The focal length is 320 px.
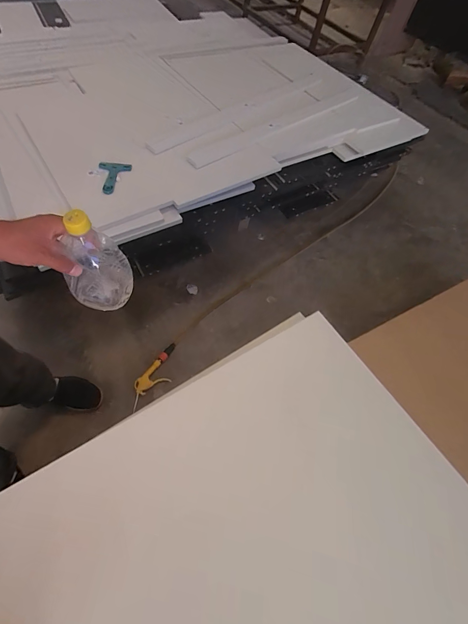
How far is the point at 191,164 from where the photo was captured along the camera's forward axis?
3.282ft

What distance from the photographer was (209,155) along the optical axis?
101.8 centimetres

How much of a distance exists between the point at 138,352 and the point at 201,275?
16.07 inches

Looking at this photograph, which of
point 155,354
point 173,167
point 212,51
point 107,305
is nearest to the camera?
point 107,305

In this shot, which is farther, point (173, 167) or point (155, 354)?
point (155, 354)

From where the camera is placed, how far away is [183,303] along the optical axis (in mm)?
1291

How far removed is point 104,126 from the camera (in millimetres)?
1008

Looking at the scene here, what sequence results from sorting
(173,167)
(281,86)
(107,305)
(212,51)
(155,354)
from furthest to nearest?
(212,51) > (281,86) > (155,354) > (173,167) > (107,305)

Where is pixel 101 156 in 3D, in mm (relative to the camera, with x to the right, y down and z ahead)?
(-435, -509, 966)

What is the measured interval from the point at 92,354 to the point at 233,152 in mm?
870

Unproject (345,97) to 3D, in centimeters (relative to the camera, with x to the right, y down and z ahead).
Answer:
(48.7, -93.7, 132.0)

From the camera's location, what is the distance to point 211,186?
1005 millimetres

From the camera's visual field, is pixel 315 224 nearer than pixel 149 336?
No

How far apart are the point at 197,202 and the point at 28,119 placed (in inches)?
27.67

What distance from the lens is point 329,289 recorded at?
140.9 centimetres

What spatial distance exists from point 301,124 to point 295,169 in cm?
18.0

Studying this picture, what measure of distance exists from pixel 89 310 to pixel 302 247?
974 mm

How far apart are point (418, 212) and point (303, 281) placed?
0.86 metres

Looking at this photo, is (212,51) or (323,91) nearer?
(323,91)

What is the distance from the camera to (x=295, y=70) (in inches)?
52.66

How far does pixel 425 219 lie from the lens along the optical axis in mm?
1693

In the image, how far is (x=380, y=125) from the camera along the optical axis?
4.152 feet

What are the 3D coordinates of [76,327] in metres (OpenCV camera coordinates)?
(-0.592, 0.056, 1.177)
